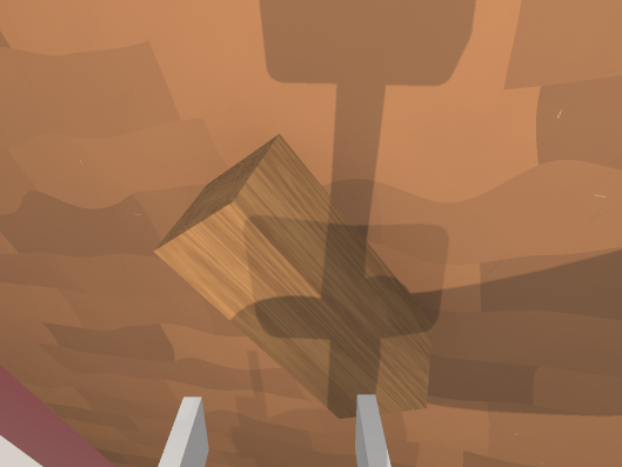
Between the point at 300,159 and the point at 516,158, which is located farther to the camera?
the point at 300,159

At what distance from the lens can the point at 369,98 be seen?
160 mm

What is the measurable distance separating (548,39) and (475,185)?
0.180 feet

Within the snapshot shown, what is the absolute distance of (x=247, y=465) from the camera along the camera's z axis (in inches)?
17.44

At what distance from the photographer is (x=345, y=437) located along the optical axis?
1.115 feet

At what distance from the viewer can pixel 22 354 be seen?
1.358ft

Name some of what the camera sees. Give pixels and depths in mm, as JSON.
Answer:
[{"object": "block", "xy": [303, 284], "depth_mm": 159}]

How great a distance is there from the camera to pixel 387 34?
0.145 metres

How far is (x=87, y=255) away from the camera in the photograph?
0.898 ft

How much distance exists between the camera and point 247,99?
0.568ft

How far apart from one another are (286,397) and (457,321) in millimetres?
161

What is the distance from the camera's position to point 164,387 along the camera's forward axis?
14.70 inches

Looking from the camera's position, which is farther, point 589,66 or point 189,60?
point 189,60

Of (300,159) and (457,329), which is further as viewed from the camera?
(457,329)

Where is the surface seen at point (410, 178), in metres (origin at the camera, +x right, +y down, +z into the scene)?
(0.041, -0.023, 0.176)

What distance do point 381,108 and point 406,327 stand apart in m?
0.102

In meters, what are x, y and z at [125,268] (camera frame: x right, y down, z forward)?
(-0.120, 0.023, 0.272)

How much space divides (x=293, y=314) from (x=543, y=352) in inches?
5.44
